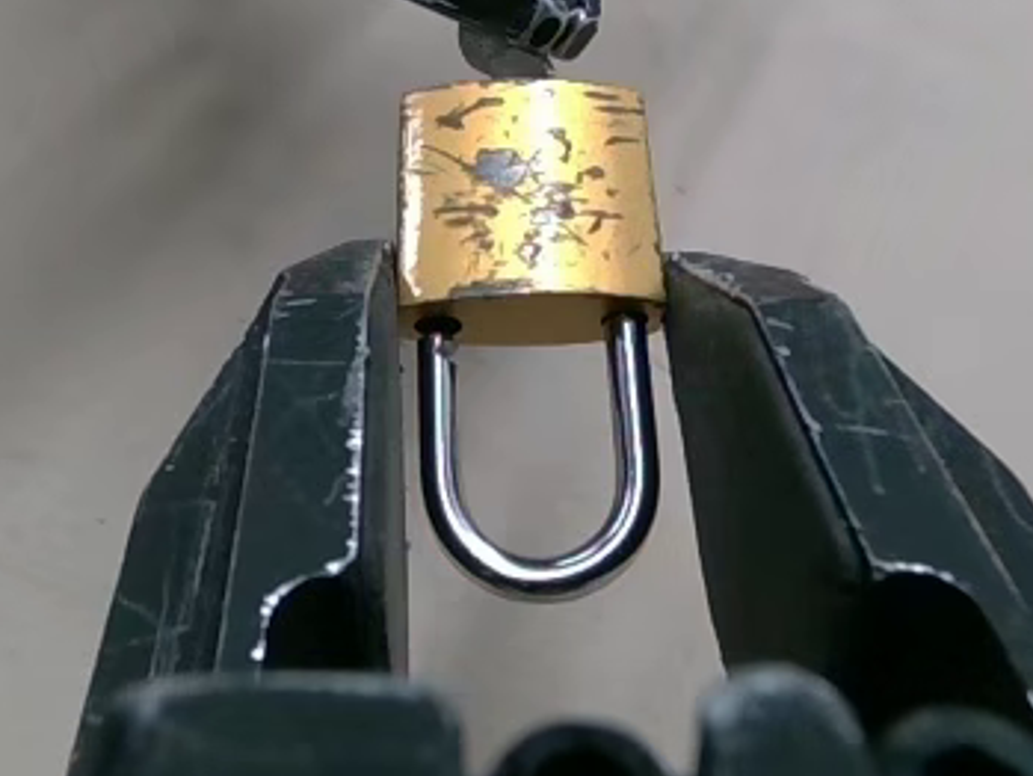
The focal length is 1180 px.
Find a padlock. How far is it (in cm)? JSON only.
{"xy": [528, 194], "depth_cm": 10.2}
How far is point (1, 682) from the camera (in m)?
0.16
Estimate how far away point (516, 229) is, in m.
0.10
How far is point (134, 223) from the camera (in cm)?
20.8
